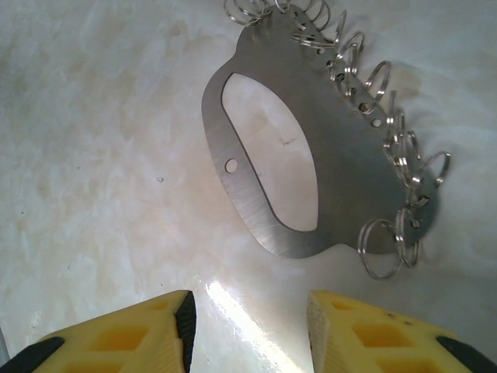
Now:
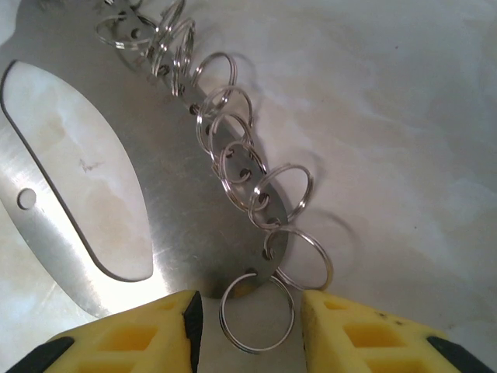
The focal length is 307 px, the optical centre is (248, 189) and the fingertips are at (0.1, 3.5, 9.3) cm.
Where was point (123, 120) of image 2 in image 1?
[305, 114]
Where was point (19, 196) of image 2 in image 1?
[226, 164]
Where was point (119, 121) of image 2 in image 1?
[303, 115]
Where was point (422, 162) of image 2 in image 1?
out of view
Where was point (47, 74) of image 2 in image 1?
[254, 81]
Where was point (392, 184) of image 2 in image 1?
out of view
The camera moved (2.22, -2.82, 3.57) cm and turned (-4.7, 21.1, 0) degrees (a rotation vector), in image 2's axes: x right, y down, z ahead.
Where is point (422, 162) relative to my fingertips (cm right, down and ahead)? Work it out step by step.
In image 1: out of view, so can't triangulate
Estimated depth ≈ 9.8 cm
Right of the camera = (x − centre x) × depth / focal length = (422 − 248) × 9.8 / 307 = 5.6 cm
Down from the camera = (y − centre y) × depth / focal length = (162 − 189) × 9.8 / 307 = -0.9 cm
From the fingertips = (right, down, depth) − fingertips = (5.6, -0.9, 9.8) − (0.1, 3.5, 9.3) = (5.5, -4.4, 0.5) cm
Between the fingers? no
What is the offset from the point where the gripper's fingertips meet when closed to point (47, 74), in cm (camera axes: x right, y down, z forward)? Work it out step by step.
In image 1: (254, 81)
Lens distortion: small
Corrected for the turn = (254, 81) rotated by (4.7, -21.1, 0) degrees = (134, 43)
Parallax in x = 134 − 47 = 87 px
Pixels from centre = 134 − 248 = -114 px
Depth = (focal length × move right − pixels from centre × move ahead) / parallax = (307 × 2.22 − (-114) × 3.57) / 87 = (681.54 − (-406.98)) / 87 = 1088.52 / 87 = 12.5 cm
Right of the camera ≈ -8.3 cm
Down from the camera ≈ -4.8 cm
From the fingertips = (right, down, depth) − fingertips = (-8.3, -4.8, 12.5) − (0.1, 3.5, 9.3) = (-8.4, -8.3, 3.2) cm
Between the fingers? no
